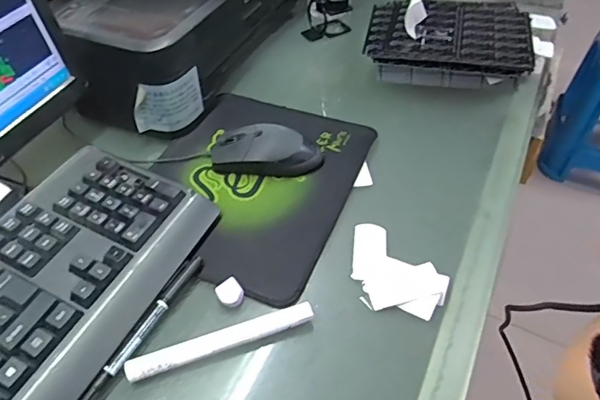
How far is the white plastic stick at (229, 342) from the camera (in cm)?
38.0
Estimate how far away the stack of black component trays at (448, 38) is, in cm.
66.6
